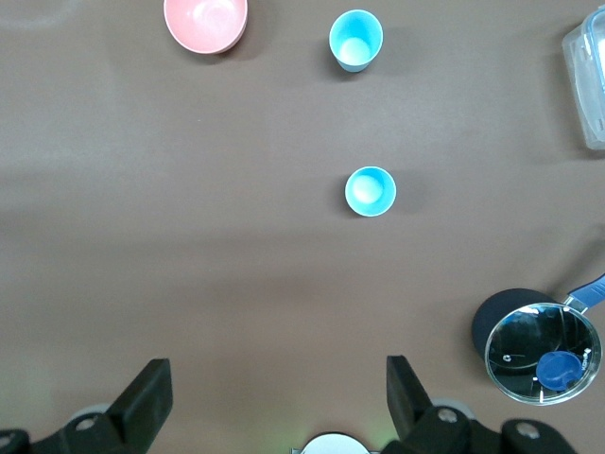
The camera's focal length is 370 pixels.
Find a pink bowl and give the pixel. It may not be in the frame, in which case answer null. (x=206, y=23)
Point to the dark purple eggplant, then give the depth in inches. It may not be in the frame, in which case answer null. null
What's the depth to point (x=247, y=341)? 28.2 inches from the camera.
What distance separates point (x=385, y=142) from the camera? 24.6 inches or so.
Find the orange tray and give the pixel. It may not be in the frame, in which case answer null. null
